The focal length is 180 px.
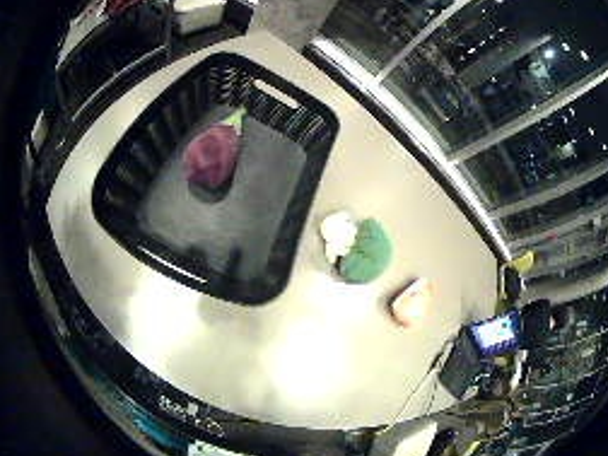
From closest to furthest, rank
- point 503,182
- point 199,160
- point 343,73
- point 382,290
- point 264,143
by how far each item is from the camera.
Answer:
point 199,160 → point 264,143 → point 382,290 → point 343,73 → point 503,182

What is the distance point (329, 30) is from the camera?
113.0 centimetres

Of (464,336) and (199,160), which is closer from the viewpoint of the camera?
(199,160)

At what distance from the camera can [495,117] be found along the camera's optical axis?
0.959 metres

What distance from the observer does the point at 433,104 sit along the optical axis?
4.445ft

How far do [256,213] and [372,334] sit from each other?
0.387m

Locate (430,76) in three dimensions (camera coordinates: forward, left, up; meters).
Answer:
(1.119, -1.236, 1.548)

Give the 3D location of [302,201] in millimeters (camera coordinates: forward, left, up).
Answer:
(302, 3, 44)

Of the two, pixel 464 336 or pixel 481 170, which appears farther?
pixel 481 170

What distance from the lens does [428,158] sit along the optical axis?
53.12 inches

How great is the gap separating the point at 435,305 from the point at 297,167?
62.0 centimetres

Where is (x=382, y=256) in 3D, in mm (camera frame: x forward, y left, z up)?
(341, -153, -62)

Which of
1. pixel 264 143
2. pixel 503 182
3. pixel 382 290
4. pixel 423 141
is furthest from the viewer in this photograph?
pixel 503 182

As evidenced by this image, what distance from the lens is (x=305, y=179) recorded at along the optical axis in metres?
0.355

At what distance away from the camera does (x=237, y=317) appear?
31.8 cm

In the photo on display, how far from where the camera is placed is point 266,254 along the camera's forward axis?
354 mm

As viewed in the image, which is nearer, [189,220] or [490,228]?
[189,220]

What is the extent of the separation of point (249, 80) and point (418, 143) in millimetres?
1619

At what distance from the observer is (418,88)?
4.175 feet

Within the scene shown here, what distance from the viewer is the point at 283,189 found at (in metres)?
0.389

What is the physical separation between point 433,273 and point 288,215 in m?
0.529

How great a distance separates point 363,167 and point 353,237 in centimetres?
23.2

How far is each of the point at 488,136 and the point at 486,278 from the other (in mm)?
1481
